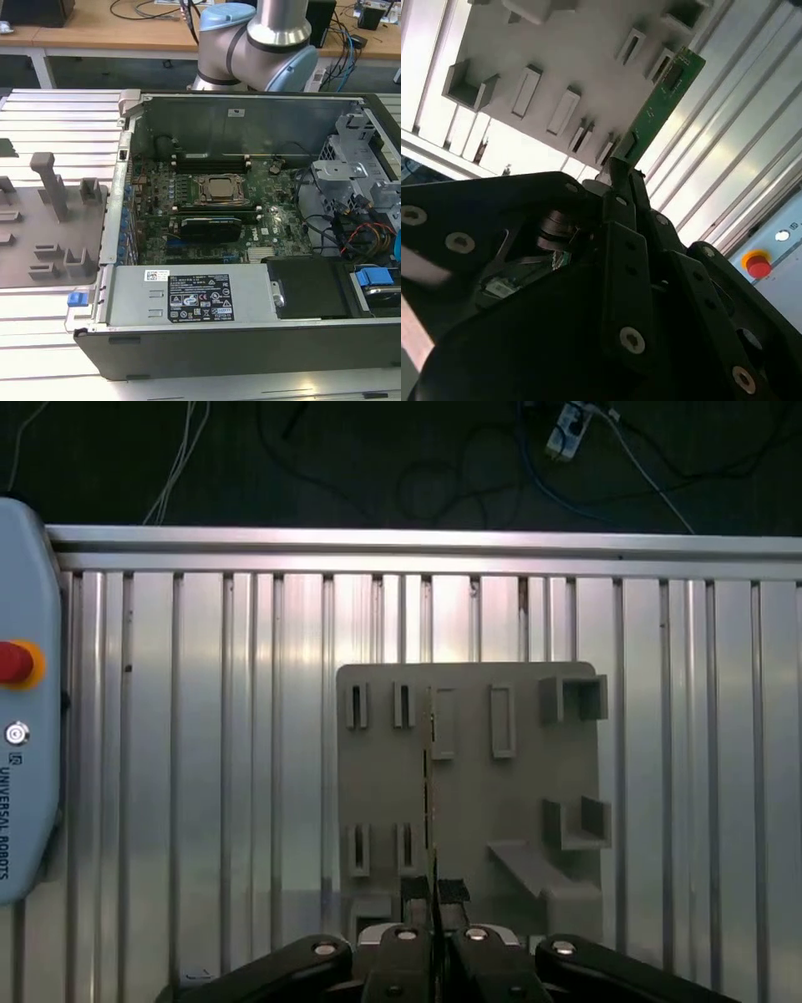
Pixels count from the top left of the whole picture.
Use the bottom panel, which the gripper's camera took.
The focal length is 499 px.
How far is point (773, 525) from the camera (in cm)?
126.6
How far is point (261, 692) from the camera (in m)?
0.40
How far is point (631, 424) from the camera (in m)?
1.25
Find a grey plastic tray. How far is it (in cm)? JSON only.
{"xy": [514, 803], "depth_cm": 39.0}
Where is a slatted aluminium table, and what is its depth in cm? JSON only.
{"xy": [225, 777], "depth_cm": 39.3}
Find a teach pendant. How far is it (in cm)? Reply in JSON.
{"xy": [25, 777], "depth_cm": 35.2}
